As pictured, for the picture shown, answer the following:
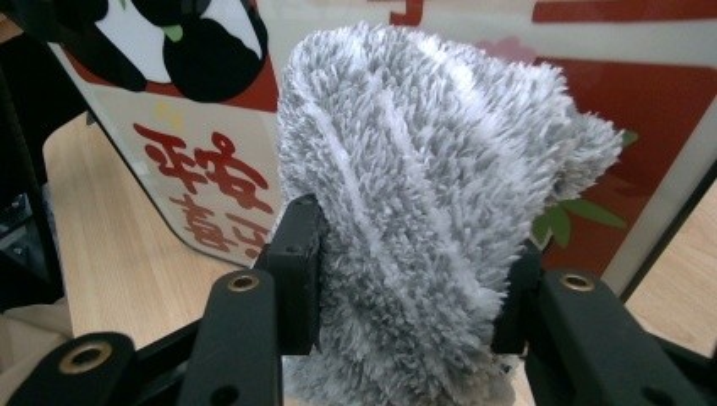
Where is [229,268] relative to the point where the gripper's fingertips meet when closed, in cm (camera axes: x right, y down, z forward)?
(-11.4, 4.7, 18.9)

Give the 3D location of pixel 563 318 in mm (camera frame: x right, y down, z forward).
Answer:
(35, 20, 62)

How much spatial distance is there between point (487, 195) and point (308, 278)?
41 millimetres

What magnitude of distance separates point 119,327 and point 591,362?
34.4 cm

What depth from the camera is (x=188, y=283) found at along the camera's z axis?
30.3 cm

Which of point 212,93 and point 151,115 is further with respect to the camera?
point 151,115

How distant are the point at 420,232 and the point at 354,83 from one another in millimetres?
40

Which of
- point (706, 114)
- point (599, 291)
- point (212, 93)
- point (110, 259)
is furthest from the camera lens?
point (110, 259)

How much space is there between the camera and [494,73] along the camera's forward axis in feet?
0.267

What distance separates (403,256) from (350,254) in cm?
1.3

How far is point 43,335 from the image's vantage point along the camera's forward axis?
314 mm

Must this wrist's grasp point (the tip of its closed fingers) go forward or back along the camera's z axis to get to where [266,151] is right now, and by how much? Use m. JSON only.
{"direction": "forward", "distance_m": 0.072}

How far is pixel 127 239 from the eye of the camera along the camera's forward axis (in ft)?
1.126

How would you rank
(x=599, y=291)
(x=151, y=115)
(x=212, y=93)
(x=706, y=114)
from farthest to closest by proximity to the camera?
(x=151, y=115) > (x=212, y=93) > (x=706, y=114) > (x=599, y=291)

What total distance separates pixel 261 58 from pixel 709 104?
144 millimetres

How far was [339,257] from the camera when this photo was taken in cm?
8.9

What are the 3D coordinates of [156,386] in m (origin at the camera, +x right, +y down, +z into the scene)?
(-0.033, 0.030, 0.060)

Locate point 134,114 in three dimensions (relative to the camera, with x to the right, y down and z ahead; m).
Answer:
(-0.128, -0.051, 0.209)

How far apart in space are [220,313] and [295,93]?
0.191 feet

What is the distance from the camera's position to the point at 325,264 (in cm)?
9.1

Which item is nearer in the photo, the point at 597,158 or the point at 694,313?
the point at 597,158

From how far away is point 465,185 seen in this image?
7.7cm

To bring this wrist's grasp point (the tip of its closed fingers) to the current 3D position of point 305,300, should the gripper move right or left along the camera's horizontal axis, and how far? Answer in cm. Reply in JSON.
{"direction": "left", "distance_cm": 2.0}

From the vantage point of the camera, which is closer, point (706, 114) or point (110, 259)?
point (706, 114)

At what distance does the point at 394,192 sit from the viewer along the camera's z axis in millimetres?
82

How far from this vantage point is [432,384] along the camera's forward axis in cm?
8.2

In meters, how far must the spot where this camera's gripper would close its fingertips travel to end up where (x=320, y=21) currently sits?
0.072
